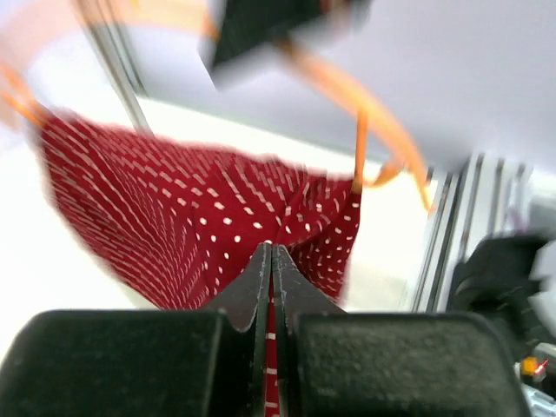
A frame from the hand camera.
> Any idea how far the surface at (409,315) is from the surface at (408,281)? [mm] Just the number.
422
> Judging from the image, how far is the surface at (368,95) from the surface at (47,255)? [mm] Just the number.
548
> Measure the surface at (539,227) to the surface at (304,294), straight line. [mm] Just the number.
514
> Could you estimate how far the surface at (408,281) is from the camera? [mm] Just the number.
422
